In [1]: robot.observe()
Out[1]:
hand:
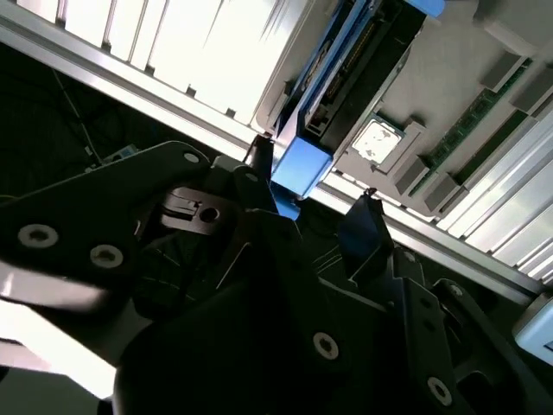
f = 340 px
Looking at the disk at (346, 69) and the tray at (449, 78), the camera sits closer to the disk.
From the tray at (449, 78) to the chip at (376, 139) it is 0.075 metres.
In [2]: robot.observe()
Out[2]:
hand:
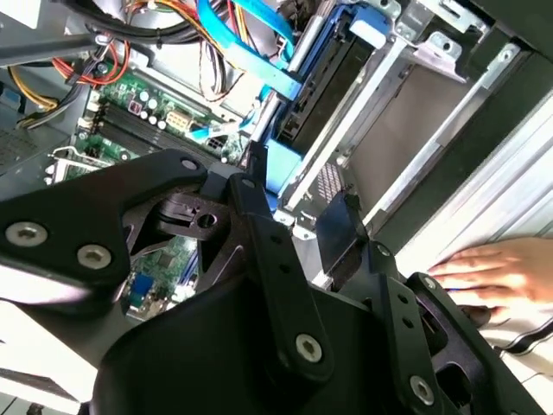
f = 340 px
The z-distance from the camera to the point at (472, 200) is 0.368 metres.
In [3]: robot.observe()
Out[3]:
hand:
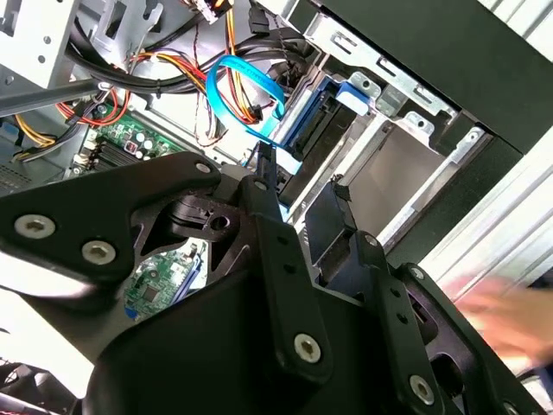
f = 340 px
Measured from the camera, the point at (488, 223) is 0.384 metres away.
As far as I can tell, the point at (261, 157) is 0.144 metres from the camera.
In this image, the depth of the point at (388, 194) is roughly 0.266 metres.
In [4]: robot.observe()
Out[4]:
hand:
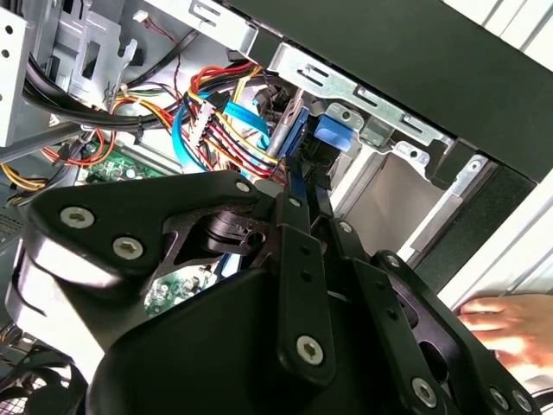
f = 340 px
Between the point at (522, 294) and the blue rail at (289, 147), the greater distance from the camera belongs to the point at (522, 294).
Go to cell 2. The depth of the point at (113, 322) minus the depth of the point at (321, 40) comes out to -0.100 metres.
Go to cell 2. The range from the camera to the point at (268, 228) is 0.093 metres.
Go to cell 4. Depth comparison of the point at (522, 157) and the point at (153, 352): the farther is the point at (522, 157).
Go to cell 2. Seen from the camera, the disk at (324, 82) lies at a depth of 0.170 metres.
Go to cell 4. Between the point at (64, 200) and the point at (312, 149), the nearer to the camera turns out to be the point at (64, 200).
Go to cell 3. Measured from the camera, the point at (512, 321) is 0.383 metres away.
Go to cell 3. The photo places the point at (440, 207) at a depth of 0.182 metres.
